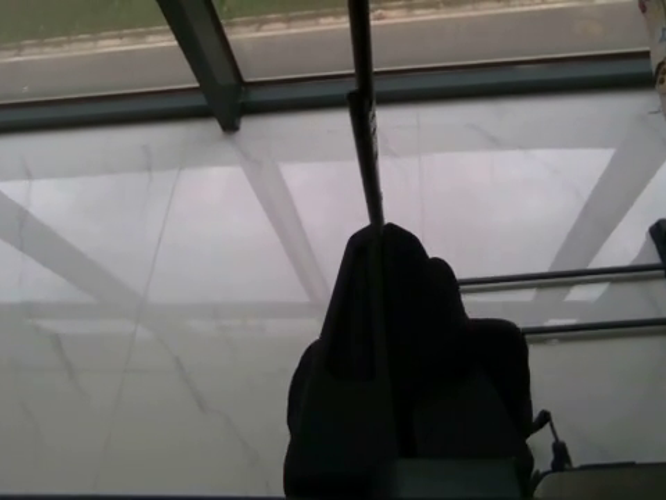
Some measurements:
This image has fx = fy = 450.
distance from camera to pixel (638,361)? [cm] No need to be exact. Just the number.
102

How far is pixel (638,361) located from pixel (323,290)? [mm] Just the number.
767

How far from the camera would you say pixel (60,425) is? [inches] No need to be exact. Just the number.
45

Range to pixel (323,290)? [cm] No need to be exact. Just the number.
121

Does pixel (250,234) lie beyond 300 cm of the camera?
No

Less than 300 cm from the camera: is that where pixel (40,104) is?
Yes

